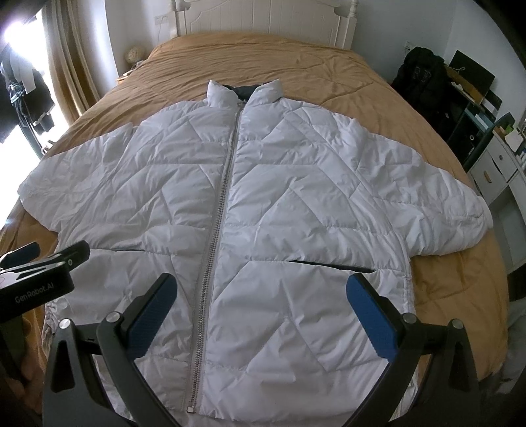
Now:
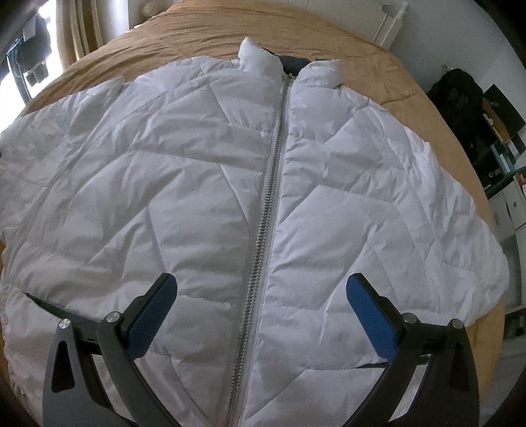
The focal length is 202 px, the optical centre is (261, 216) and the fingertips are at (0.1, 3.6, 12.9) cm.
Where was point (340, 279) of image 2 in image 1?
[267, 208]
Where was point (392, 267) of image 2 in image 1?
[310, 199]
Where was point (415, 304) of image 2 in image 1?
[338, 223]
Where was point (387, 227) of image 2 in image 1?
[308, 178]
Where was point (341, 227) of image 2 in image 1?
[267, 181]
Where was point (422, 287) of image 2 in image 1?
[345, 212]
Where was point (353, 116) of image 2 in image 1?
[284, 117]
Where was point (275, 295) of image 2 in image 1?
[230, 222]
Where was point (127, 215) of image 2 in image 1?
[150, 195]
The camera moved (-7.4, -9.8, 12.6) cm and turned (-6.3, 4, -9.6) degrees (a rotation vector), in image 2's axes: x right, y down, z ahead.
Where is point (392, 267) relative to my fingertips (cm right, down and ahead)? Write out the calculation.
Same point in image 1: (310, 199)
Lens distortion: too large to triangulate
Depth by eye ≈ 16.9 cm
Right of the camera ≈ 13.3 cm
Down from the camera ≈ 5.2 cm
From the fingertips = (right, down, depth) − fingertips = (13.3, 5.2, 16.9) − (0.1, 3.6, 12.9) = (13.2, 1.6, 4.0) cm
Between the fingers? no
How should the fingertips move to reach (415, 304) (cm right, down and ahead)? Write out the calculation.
Same point in image 1: (338, 223)
Lens distortion: too large to triangulate
Depth by eye ≈ 15.2 cm
Right of the camera ≈ 16.4 cm
Down from the camera ≈ 9.4 cm
From the fingertips = (right, down, depth) − fingertips = (16.4, 9.4, 15.2) − (0.1, 3.6, 12.9) = (16.3, 5.8, 2.3) cm
Between the fingers? no
